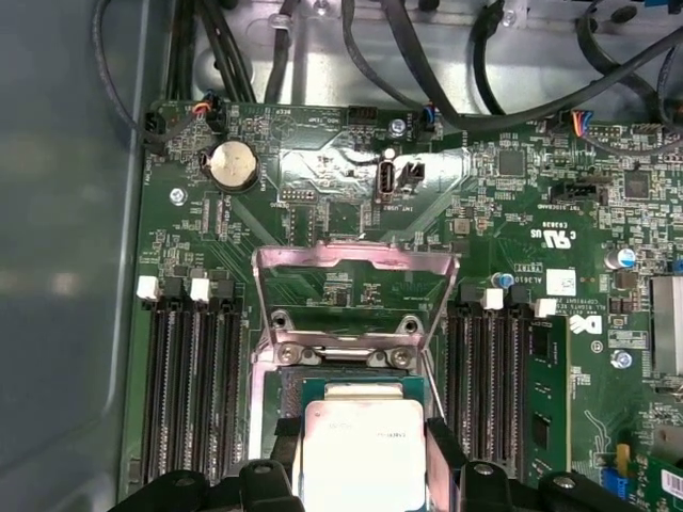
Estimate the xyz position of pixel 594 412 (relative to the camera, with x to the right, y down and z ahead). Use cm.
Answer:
(11.0, 6.5, 18.1)

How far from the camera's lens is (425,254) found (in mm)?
185

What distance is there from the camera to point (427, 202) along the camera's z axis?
0.187m

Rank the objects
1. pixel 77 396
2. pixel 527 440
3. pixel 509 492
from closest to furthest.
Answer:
1. pixel 509 492
2. pixel 77 396
3. pixel 527 440

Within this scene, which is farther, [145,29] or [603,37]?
[603,37]

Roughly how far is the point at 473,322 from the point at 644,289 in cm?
8.1

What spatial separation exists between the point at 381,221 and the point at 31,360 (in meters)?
0.134

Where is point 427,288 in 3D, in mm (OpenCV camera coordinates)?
(38, 12, 183)

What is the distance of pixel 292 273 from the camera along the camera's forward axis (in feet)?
0.597

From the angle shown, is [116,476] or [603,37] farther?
[603,37]

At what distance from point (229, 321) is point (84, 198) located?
0.070 meters

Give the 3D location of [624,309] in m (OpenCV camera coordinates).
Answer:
(0.125, 0.022, 0.183)

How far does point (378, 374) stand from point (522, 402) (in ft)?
0.211

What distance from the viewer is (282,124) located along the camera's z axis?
0.188 meters

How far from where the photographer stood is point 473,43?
0.208 metres

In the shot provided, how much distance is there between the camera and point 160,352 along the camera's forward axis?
174 mm

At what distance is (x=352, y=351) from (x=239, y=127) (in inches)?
4.30

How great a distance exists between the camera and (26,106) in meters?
0.116

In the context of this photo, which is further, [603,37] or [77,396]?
[603,37]

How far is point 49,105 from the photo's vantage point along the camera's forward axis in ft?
0.411

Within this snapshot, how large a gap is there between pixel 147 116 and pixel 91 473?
0.465 ft

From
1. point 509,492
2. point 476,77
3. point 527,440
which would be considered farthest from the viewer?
point 476,77

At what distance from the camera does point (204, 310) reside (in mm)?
174
